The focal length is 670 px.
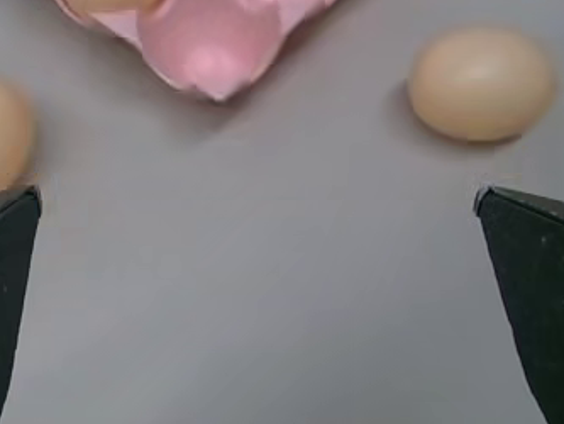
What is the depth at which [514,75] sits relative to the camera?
0.22 m

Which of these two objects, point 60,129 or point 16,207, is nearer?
point 16,207

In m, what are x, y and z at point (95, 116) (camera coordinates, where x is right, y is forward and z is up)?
(-0.066, 0.229, 0.034)

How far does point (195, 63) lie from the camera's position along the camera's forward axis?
0.23 meters

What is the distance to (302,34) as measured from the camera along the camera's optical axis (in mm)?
261

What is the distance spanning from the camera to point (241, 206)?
21.8cm

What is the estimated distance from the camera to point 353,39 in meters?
0.26

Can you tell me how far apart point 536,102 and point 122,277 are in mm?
145

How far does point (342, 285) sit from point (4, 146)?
113mm

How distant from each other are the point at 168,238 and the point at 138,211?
14 mm

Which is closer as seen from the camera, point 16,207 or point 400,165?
point 16,207

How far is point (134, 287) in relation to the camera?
199 millimetres

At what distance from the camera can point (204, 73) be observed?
0.23 metres

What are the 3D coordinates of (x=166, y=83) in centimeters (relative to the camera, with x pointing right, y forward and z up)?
(-4.2, 24.1, 4.7)

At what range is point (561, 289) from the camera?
0.290ft

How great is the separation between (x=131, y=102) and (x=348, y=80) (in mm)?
80

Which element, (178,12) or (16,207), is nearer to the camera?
(16,207)

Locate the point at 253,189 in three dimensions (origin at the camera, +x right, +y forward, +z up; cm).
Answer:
(-1.0, 22.2, 0.8)

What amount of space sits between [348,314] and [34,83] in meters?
0.14

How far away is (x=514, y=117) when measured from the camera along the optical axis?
23.0 centimetres

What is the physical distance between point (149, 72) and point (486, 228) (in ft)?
0.55
